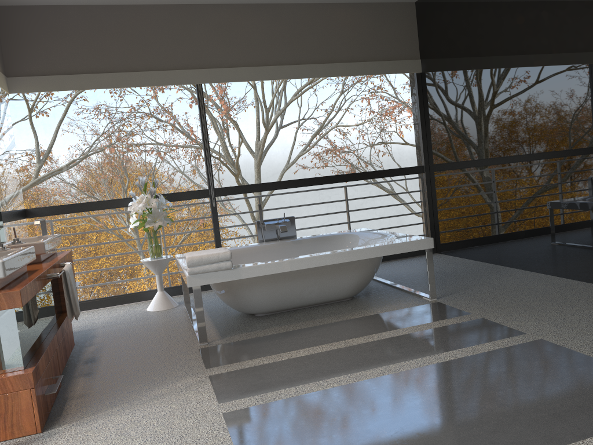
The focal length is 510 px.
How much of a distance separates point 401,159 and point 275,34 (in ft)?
11.0

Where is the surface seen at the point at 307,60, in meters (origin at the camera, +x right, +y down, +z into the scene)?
(0.13, -1.74, 5.70)

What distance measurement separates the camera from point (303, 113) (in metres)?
7.56

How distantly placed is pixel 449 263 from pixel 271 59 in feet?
9.63

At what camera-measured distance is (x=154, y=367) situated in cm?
327

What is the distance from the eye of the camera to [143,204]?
4.74 m

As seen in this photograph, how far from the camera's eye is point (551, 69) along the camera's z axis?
13.9 ft

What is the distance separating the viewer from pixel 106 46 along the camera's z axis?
510 cm

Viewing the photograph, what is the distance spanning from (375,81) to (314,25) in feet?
8.87

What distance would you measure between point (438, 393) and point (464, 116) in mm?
3699

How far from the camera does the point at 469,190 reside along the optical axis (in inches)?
216

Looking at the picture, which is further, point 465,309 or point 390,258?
point 390,258

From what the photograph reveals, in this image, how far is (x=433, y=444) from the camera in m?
2.02

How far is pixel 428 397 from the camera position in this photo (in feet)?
7.96

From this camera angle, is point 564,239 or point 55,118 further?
point 55,118

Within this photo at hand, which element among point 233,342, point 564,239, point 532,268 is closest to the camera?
point 233,342

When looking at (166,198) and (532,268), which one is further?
(166,198)

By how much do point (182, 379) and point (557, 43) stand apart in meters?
3.81

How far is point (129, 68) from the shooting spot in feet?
17.0

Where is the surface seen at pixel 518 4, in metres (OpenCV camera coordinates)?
(1.94, -1.86, 4.50)

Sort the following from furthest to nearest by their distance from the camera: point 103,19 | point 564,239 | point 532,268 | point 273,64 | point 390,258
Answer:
1. point 390,258
2. point 273,64
3. point 103,19
4. point 532,268
5. point 564,239

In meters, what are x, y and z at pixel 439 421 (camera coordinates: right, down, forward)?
(0.61, 0.87, 2.19)

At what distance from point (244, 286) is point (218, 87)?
1263cm
